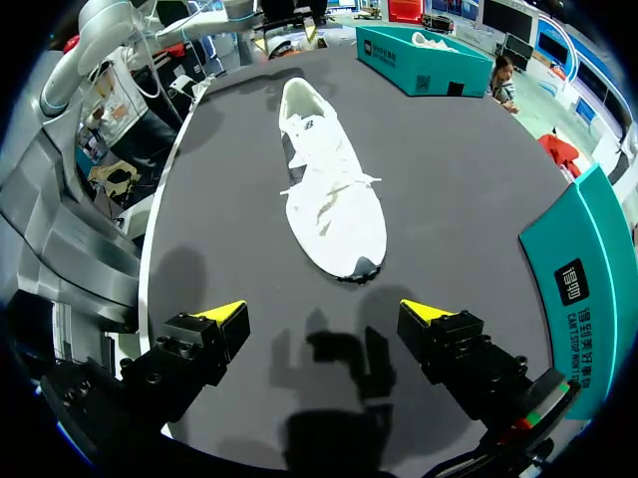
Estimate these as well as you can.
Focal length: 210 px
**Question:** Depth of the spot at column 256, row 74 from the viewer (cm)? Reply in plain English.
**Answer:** In this image, the depth of the spot at column 256, row 74 is roughly 63.0 cm.

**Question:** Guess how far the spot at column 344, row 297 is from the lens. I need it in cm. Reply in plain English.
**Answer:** In camera coordinates, the spot at column 344, row 297 has a depth of 23.2 cm.

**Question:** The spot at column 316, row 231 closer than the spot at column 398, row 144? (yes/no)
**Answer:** yes

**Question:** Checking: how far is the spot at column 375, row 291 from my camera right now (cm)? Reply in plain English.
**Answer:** Relative to the camera, the spot at column 375, row 291 sits at a depth of 23.0 cm.

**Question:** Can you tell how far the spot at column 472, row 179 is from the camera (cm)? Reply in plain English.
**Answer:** The spot at column 472, row 179 sits 28.1 cm from the camera.

